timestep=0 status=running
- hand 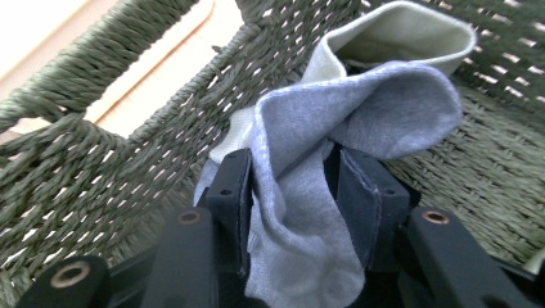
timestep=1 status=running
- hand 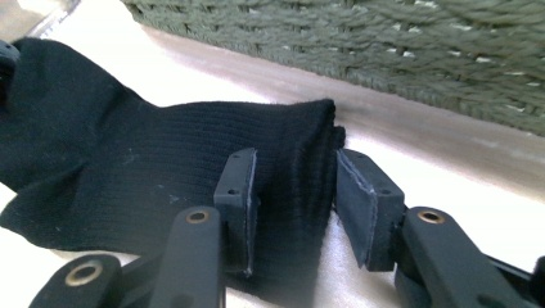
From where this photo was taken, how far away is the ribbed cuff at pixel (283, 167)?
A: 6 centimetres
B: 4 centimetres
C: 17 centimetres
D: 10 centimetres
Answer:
D
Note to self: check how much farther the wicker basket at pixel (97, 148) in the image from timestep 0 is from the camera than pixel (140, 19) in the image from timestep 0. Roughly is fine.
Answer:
2 centimetres
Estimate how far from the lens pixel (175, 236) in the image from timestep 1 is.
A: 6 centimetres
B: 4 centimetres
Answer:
A
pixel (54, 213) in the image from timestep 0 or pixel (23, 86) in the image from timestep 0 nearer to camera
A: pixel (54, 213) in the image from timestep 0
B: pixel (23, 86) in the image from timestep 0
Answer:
B
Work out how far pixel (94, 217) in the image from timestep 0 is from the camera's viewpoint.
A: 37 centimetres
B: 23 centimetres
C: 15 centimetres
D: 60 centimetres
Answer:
C
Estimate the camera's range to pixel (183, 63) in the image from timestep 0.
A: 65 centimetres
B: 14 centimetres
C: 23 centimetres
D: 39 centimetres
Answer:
C
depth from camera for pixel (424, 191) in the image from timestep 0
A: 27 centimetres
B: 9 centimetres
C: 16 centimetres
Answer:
C
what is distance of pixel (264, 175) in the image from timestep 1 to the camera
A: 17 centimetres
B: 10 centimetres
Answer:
B
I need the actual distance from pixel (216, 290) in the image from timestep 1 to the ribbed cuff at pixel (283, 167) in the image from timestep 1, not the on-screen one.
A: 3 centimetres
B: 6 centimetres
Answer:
B
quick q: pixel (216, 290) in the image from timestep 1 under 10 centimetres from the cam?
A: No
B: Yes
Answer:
B
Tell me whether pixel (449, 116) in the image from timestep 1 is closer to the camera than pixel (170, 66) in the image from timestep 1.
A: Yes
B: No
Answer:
A
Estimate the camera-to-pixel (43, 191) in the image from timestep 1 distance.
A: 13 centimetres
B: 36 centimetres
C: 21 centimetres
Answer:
A
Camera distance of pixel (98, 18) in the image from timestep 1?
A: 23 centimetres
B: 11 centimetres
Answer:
A
